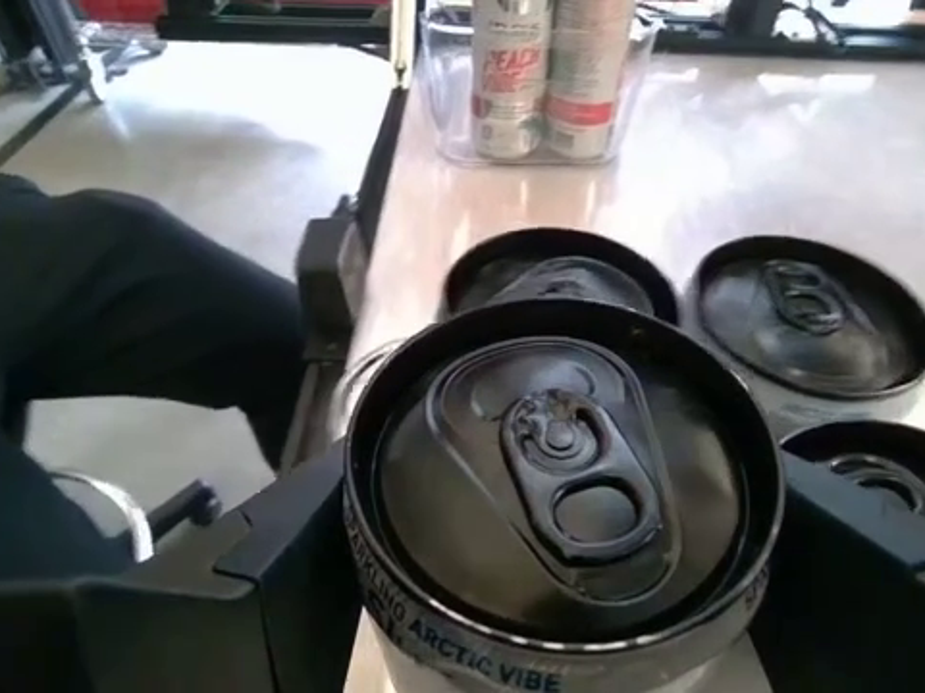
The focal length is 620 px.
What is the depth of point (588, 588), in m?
0.072
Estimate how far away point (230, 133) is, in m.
2.049
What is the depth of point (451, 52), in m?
0.432
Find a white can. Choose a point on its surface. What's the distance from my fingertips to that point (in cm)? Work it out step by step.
Where the fingertips would meet: at (547, 453), depth ≈ 10.9 cm
White can: at (521, 89), depth ≈ 44.7 cm
Forward = object depth - fingertip depth = 44.7 - 10.9 = 33.8 cm
Right of the fingertips ≈ 1.4 cm
Down from the fingertips ≈ -20.4 cm
Straight-line distance = sqrt(forward^2 + right^2 + down^2) = sqrt(33.8^2 + 1.4^2 + (-20.4)^2) = 39.5 cm
